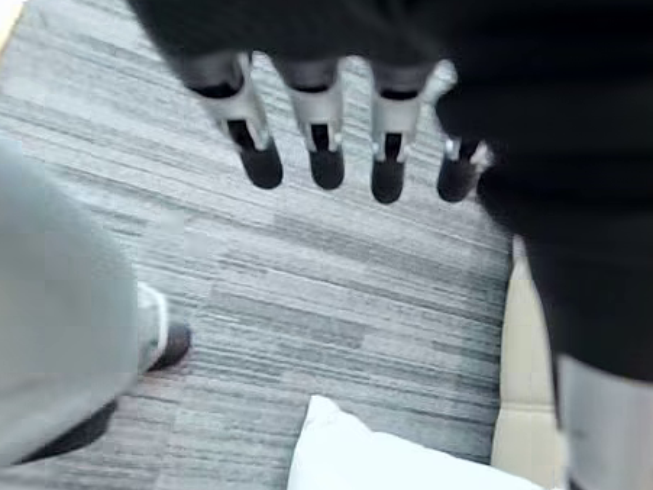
In this picture, how far from the camera is the spot at (x=419, y=80)? -> The distance between the lens and the spot at (x=419, y=80) is 124 millimeters.
In this picture, how far from the camera is the spot at (x=139, y=416)? -> The distance between the lens and the spot at (x=139, y=416) is 529 millimeters.
In this picture, how far from the camera is the spot at (x=517, y=94)? -> The distance between the lens and the spot at (x=517, y=94) is 48 millimeters.
In this picture, how far from the camera is the spot at (x=312, y=115)? -> The distance between the lens and the spot at (x=312, y=115) is 157 millimeters.
In this picture, how far from the camera is the spot at (x=569, y=254)? -> The distance between the lens and the spot at (x=569, y=254) is 49 millimeters.
